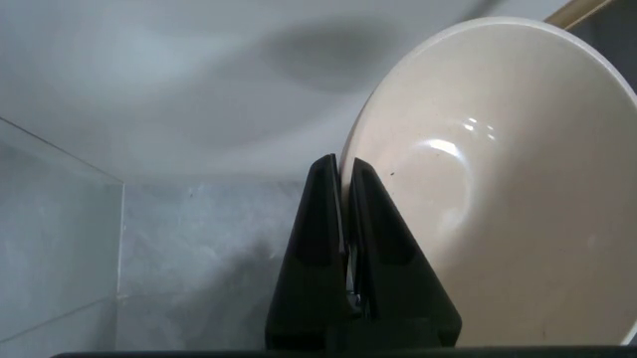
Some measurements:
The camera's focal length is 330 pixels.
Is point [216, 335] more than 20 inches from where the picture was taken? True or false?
True.

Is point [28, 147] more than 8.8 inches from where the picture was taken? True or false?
True.

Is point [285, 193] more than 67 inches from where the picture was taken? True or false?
False.

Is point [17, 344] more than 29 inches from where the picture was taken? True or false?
False.

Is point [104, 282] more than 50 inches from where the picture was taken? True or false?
False.

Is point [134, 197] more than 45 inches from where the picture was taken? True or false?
False.

